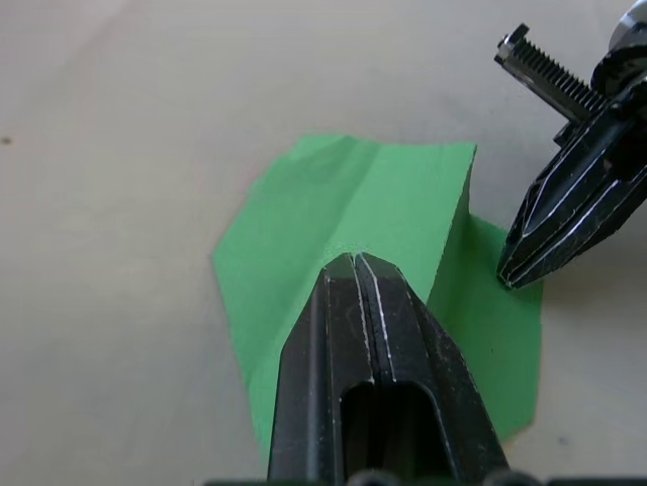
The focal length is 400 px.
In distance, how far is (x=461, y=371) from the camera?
0.202 ft

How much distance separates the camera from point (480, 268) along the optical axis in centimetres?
14.2

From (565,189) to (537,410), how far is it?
0.240 ft

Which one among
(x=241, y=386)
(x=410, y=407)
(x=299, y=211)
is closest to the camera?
(x=410, y=407)

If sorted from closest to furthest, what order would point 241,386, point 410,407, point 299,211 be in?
point 410,407, point 241,386, point 299,211

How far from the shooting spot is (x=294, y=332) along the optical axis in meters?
0.07

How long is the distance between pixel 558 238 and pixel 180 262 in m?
0.13

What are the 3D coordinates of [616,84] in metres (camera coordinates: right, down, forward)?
(0.106, -0.057, 0.143)

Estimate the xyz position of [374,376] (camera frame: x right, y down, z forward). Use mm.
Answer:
(8, 20, 59)

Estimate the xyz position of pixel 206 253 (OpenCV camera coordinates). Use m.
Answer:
(-0.040, 0.004, 0.137)

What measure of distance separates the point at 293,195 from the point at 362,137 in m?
0.04

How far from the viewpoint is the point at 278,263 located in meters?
0.13

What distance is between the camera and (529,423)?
11.8 centimetres

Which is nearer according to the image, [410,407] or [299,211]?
[410,407]

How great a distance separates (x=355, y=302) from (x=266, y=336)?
59 mm

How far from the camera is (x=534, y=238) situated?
13.6 centimetres

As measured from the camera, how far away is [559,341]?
13.2cm

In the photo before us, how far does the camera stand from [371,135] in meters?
0.17

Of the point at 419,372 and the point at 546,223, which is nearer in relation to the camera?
the point at 419,372

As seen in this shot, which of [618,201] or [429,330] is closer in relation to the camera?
[429,330]

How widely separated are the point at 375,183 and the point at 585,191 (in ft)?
0.24

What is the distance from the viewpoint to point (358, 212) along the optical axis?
0.14 metres

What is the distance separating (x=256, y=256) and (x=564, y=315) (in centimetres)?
10.8
